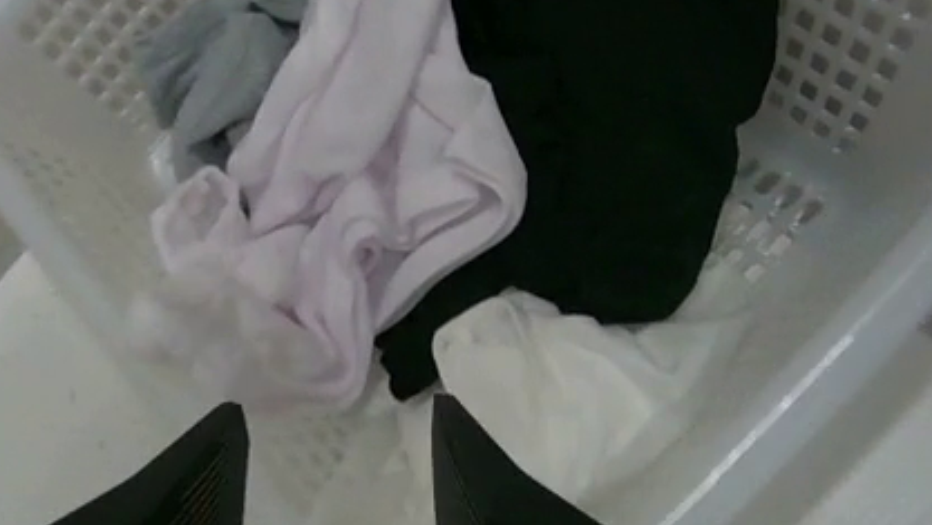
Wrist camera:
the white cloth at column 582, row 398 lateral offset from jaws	7.3 cm to the right
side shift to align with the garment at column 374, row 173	0.9 cm to the right
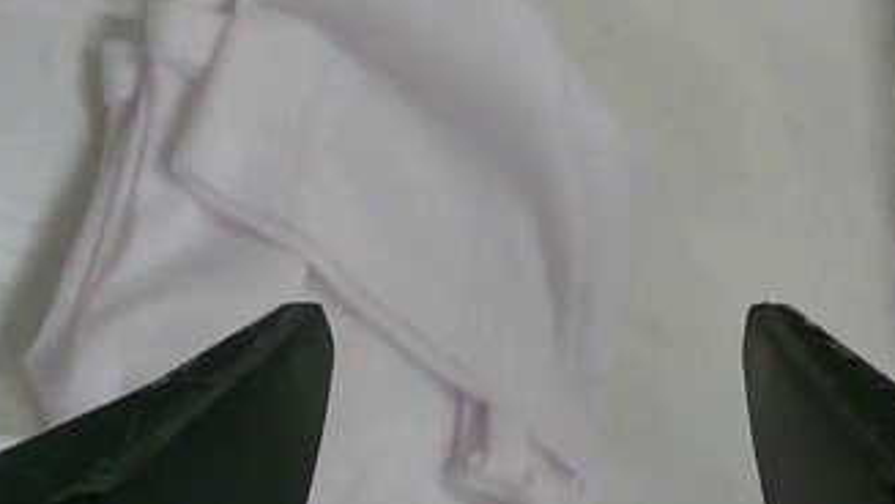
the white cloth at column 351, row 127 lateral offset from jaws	5.6 cm to the left
